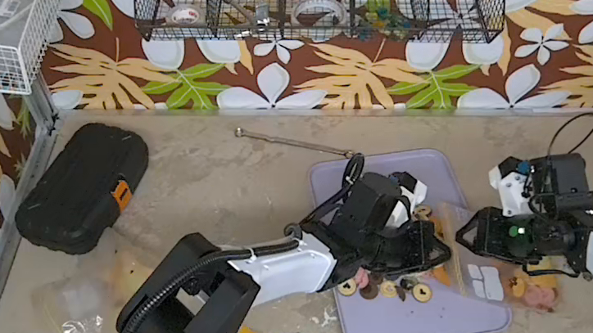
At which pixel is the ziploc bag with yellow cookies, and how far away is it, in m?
(64, 305), 0.926 m
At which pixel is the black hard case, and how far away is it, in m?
(89, 182), 1.038 m
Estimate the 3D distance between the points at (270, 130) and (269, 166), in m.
0.10
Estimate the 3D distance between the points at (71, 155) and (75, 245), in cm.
18.3
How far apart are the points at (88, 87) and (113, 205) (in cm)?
31.4
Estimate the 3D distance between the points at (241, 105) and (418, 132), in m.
0.37
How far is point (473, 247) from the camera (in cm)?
84.3
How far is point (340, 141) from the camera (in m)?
1.20
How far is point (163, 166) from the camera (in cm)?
115.0
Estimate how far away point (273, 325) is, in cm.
94.2
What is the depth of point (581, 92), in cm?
124.1
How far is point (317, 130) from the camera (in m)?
1.21
